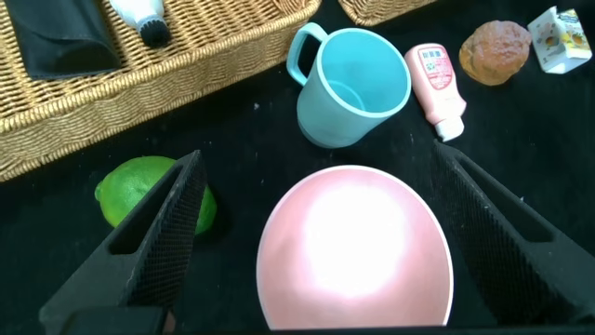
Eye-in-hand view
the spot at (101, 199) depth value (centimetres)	20.7
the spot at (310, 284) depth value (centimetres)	26.3
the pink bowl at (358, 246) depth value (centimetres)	27.8
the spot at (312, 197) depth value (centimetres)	24.5
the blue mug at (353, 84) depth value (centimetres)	30.2
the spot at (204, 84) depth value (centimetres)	27.9
